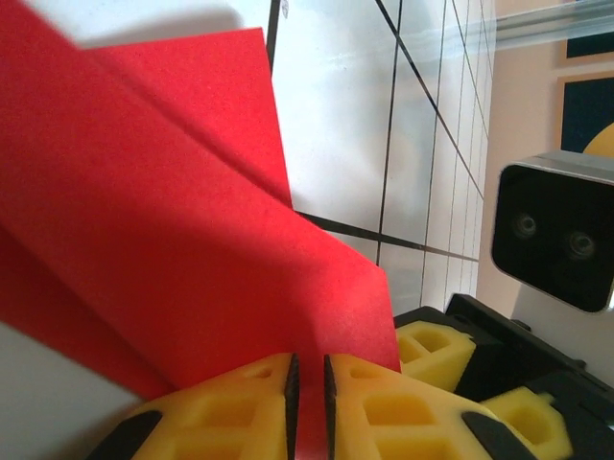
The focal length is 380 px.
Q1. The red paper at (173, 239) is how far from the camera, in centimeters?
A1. 7.0 centimeters

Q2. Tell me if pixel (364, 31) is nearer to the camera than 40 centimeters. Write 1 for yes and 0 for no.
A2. 1

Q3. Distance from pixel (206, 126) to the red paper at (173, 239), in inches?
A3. 1.0 inches

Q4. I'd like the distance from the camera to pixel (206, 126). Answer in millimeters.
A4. 80 millimeters

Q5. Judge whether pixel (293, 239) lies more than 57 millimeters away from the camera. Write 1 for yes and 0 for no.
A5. 1

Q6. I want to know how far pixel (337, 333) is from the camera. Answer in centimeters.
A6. 10.1 centimeters

